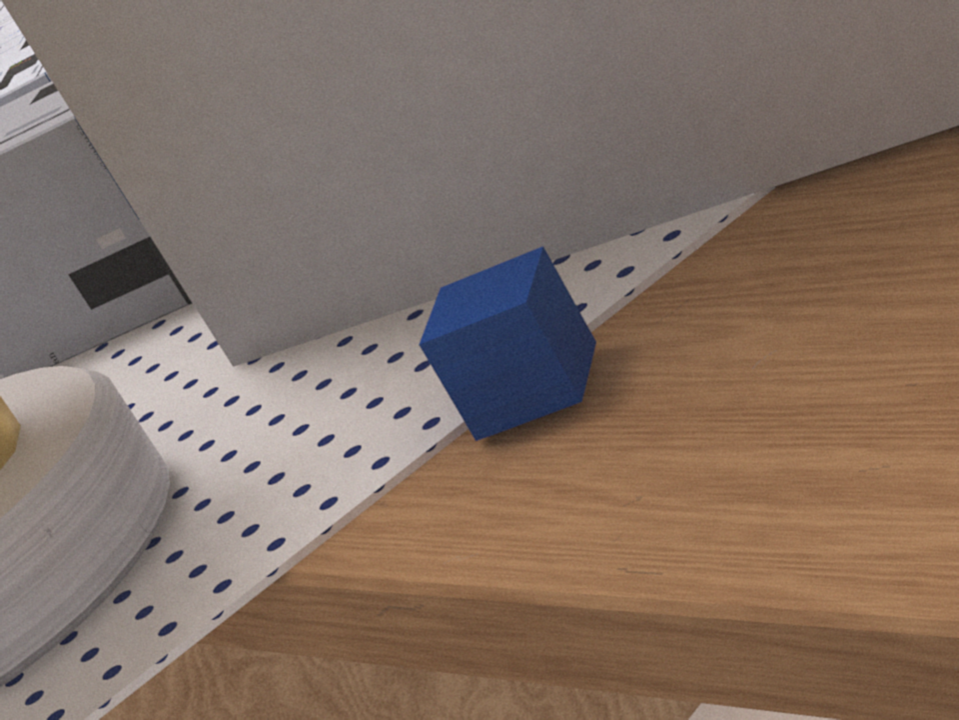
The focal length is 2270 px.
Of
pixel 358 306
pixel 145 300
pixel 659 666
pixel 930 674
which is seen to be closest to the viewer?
pixel 930 674

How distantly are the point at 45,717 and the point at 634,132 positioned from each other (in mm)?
208

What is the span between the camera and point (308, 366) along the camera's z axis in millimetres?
636

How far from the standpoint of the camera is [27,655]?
55.2 cm

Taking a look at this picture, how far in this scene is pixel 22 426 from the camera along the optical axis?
1.969 ft

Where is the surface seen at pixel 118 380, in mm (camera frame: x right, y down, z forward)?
(-113, 6, 707)

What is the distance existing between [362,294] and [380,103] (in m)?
0.062

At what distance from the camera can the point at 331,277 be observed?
0.638 metres

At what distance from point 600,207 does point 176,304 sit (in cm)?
18.9

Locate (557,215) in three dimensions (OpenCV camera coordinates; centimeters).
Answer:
(2.1, -3.9, 60.5)

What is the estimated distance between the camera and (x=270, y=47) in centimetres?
60.3

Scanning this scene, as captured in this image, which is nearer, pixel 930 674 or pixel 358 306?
pixel 930 674

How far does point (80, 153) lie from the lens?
2.340ft

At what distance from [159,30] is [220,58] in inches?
0.72

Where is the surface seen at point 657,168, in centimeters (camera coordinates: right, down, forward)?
(4.6, -5.0, 58.9)

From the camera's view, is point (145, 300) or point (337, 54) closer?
point (337, 54)

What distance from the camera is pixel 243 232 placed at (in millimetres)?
639

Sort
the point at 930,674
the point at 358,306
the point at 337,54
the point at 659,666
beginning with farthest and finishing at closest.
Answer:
1. the point at 358,306
2. the point at 337,54
3. the point at 659,666
4. the point at 930,674

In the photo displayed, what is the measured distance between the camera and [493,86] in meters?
0.589

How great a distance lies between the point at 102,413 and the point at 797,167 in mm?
189

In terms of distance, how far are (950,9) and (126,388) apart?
286 mm

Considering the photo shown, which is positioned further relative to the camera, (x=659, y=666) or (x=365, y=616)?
(x=365, y=616)

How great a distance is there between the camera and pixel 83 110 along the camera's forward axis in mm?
632
